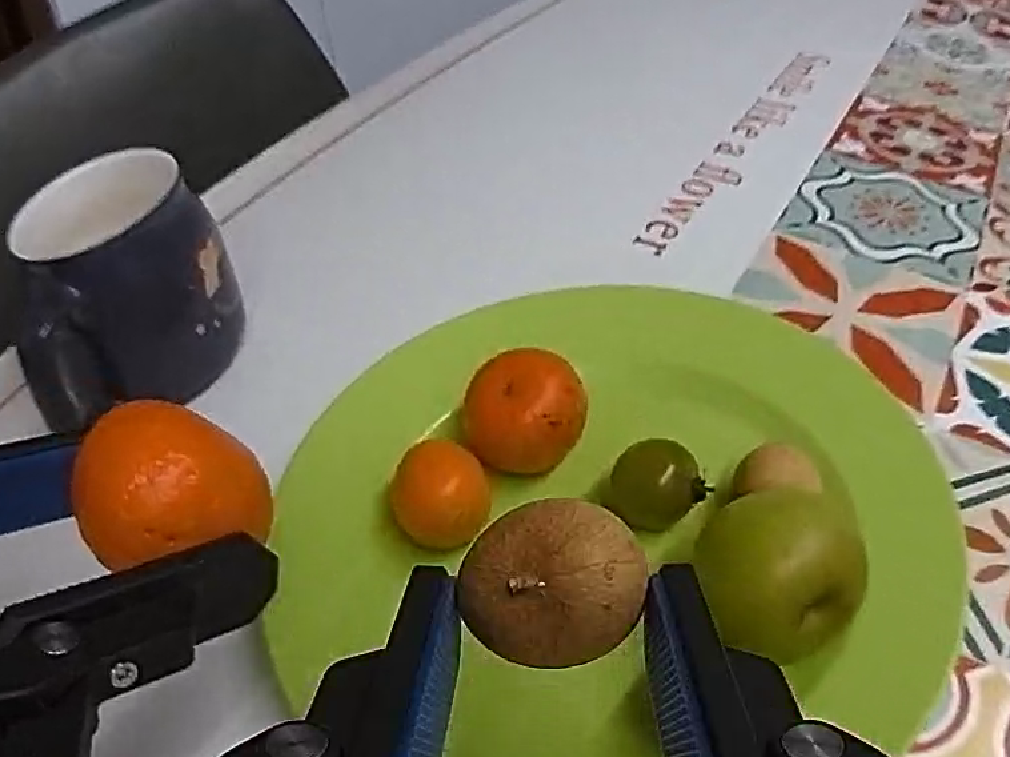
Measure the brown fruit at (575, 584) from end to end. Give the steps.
Real span ≈ 2.8 cm
Opposite edges: (459, 584), (645, 584)
Span in pixels = 645 − 459 = 186 px
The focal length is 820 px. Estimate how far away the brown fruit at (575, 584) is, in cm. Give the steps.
Depth = focal length × real span ÷ span in pixels = 820 × 2.8 ÷ 186 = 12.3 cm
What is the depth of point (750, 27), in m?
0.577
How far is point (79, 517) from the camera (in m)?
0.136
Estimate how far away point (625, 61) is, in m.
0.533
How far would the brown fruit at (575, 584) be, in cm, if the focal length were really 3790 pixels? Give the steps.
Depth = focal length × real span ÷ span in pixels = 3790 × 2.8 ÷ 186 = 57.1 cm
